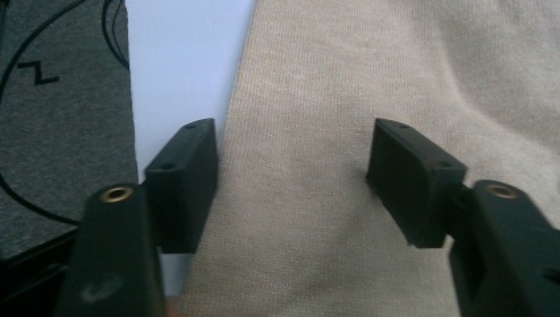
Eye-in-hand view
Prompt: need distance pixel (428, 128) to pixel (178, 40)
Use inches. Leave out the unit.
Response: 4.8

Prompt: Give me the difference in range between pixel (102, 53) and pixel (178, 40), the first being farther. Use inches. Leave out the unit.
Response: 37.7

Prompt: Let me know whether pixel (12, 94) is farther from the camera than 80 inches.
Response: no

Prompt: Quick check: how far is pixel (530, 83) from pixel (349, 97), in inches? Leave out the unit.
Response: 3.6

Prompt: Depth of pixel (428, 128) from the viewer, in inches? Leave out the unit.
Response: 5.0

Prompt: Give me the direct distance from pixel (102, 53) to pixel (114, 23). Use inches. Leave out the unit.
Response: 6.3

